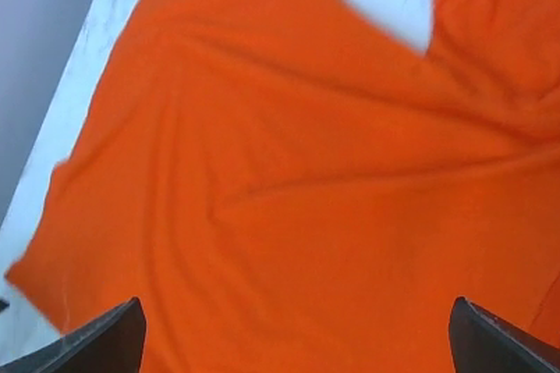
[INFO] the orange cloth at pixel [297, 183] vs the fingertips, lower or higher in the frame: higher
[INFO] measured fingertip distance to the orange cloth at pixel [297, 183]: 30 cm
